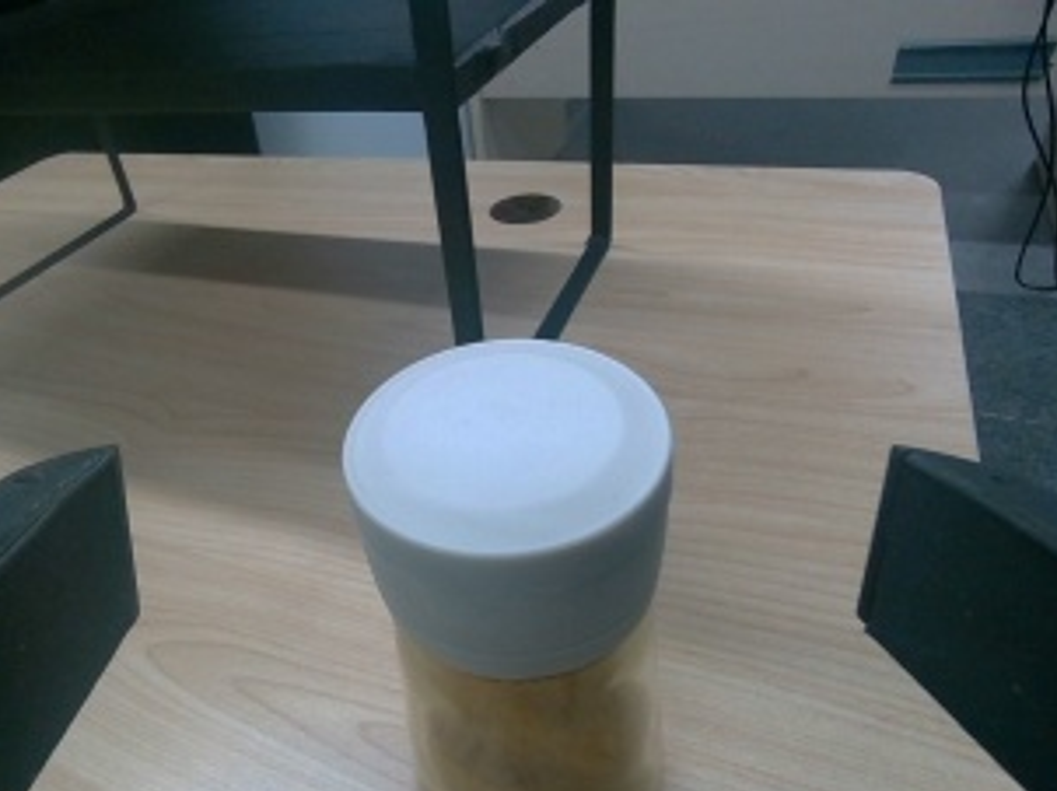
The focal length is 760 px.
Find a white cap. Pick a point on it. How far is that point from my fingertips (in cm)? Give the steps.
Where the fingertips would meet: at (489, 464), depth ≈ 11.2 cm
White cap: at (509, 439), depth ≈ 17.5 cm
Ahead = object depth − fingertip depth = 17.5 − 11.2 = 6.3 cm
Right of the fingertips ≈ 0.9 cm
Down from the fingertips ≈ -0.2 cm
Total distance = √(ahead² + right² + down²) = √(6.3² + 0.9² + (-0.2)²) = 6.4 cm
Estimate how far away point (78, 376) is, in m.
0.55
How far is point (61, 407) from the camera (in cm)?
51.7
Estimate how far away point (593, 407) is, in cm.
17.7
